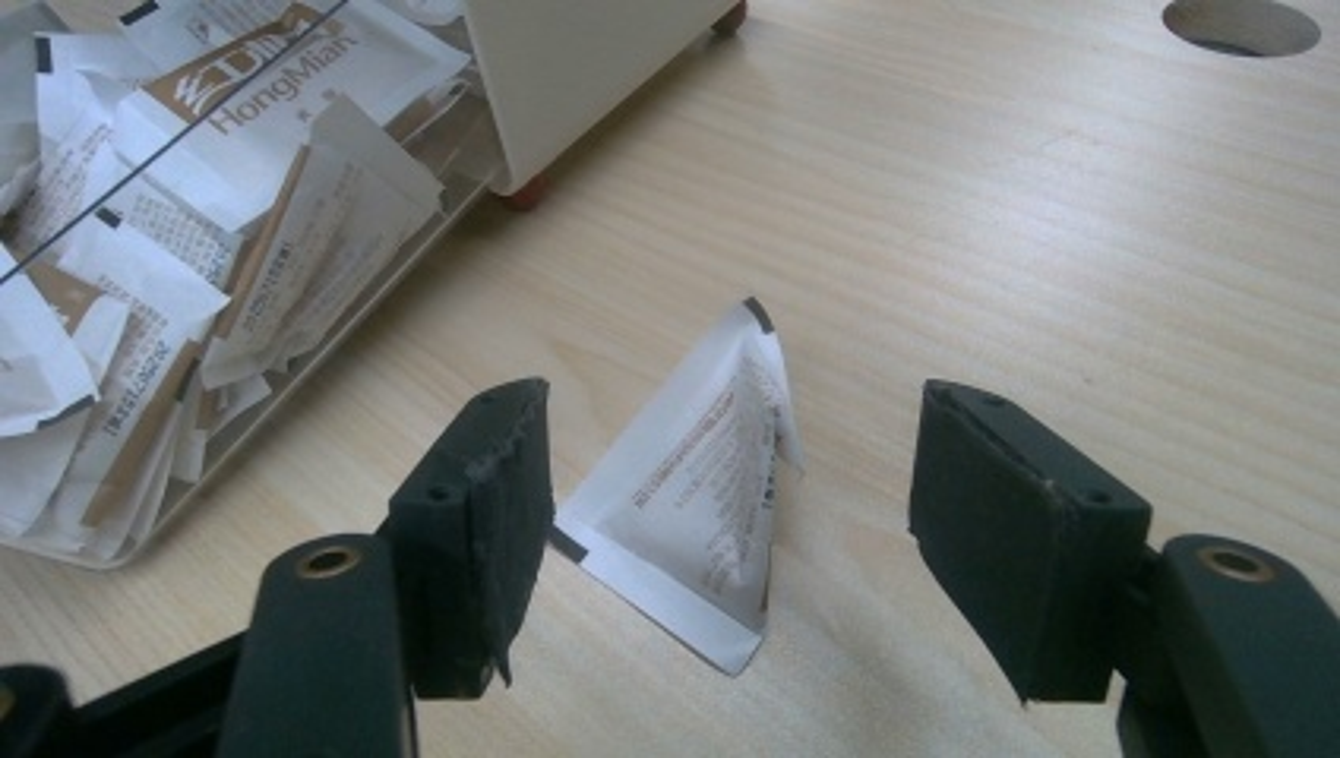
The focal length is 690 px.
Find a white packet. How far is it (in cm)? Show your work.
Location: (662, 522)
Opposite edges: (639, 605), (789, 406)
Span in the image = √((789 − 639)² + (605 − 406)²) = 249 px
True span ≈ 5.1 cm
Depth = focal length × true span / span in the image = 690 × 5.1 / 249 = 14.1 cm
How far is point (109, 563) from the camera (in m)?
0.142
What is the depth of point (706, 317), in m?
0.180
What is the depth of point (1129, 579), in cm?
6.8
